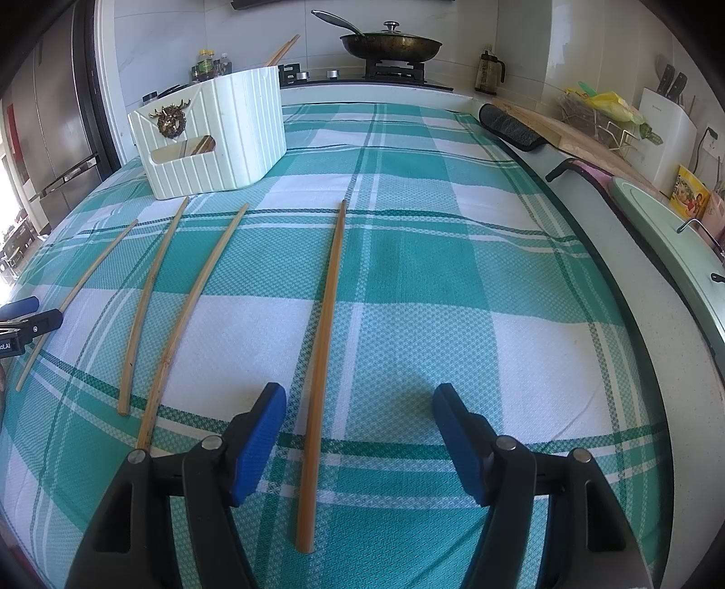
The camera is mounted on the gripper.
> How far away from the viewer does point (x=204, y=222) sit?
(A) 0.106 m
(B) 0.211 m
B
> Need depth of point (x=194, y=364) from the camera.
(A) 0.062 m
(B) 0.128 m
B
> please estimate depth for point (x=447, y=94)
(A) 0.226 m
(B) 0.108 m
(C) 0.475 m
C
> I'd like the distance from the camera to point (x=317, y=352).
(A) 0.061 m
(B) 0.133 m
B
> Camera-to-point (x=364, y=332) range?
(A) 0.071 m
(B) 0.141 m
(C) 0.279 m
B
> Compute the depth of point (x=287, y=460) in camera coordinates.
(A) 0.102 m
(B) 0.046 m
A
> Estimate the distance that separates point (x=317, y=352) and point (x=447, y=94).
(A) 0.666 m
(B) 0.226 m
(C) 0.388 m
A
